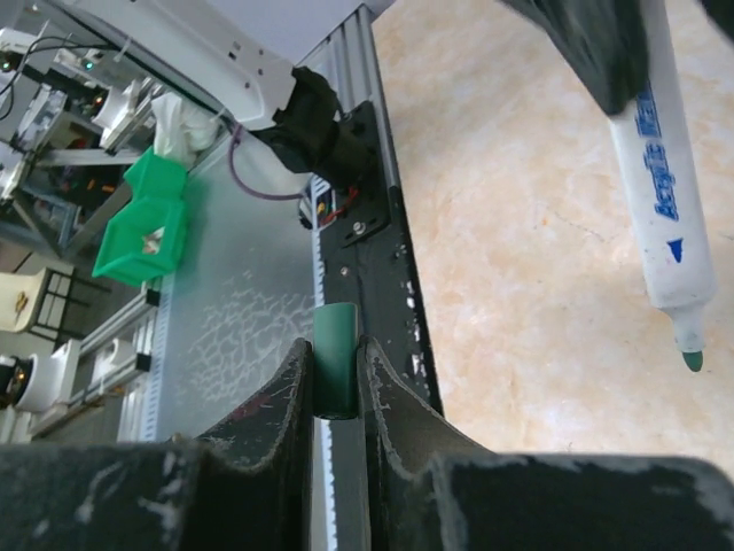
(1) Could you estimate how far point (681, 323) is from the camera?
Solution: 112 millimeters
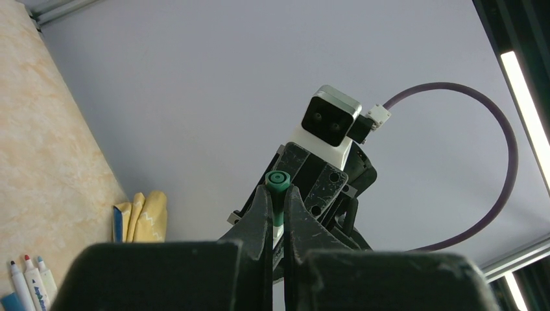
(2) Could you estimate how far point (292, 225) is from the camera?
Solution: 90 millimeters
